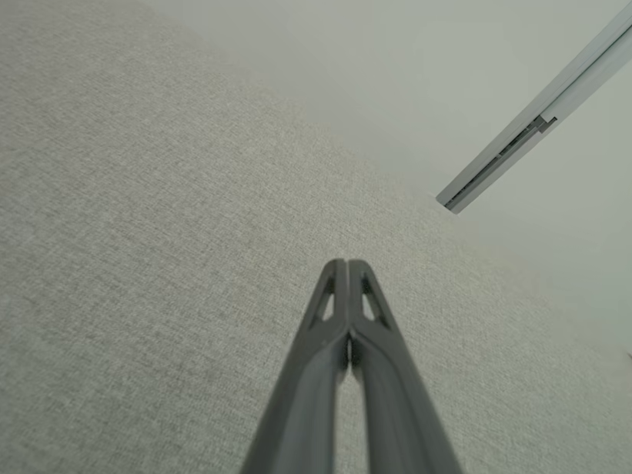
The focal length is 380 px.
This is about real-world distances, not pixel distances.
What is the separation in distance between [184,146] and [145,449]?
0.580 feet

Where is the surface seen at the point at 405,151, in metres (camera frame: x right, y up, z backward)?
(0.183, 0.175, -0.763)

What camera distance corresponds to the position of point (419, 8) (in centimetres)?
62.1

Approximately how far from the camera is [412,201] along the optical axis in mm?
391

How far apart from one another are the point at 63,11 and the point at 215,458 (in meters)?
0.34

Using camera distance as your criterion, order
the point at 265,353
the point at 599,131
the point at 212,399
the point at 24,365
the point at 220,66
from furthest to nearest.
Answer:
the point at 599,131, the point at 220,66, the point at 265,353, the point at 212,399, the point at 24,365

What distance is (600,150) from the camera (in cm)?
66.4

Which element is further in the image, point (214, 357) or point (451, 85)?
point (451, 85)

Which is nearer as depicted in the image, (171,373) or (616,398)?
(171,373)

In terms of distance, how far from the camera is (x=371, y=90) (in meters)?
0.71

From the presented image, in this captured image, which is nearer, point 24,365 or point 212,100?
point 24,365

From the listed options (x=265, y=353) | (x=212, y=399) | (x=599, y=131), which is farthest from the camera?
(x=599, y=131)

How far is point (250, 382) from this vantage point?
16.7 centimetres

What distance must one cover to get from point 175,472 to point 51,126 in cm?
18.3

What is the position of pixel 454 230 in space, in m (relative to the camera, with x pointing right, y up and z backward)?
(0.148, 0.007, -0.393)

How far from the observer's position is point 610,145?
2.149 ft

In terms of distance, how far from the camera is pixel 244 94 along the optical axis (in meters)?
0.36

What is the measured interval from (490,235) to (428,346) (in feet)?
2.18

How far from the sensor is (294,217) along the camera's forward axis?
0.845 feet

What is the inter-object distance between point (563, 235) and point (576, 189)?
0.365 feet

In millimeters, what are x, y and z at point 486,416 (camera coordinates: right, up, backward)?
(106, -113, -223)

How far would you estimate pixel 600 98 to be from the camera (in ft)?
2.03

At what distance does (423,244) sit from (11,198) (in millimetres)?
276
